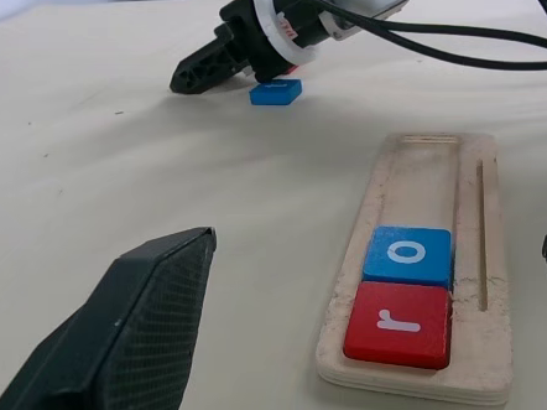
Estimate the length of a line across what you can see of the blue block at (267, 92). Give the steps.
Physical size ~ 3.6 cm
Edges: (249, 92), (301, 92)
Size in pixels = 301 - 249 = 52 px
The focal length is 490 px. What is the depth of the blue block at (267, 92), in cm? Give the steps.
Depth = focal length * physical size / size in pixels = 490 * 3.6 / 52 = 33.9 cm
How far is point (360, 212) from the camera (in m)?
0.21
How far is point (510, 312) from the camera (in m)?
0.16
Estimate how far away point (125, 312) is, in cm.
6.4
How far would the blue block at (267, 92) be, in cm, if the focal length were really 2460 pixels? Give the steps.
Depth = focal length * physical size / size in pixels = 2460 * 3.6 / 52 = 170.3 cm
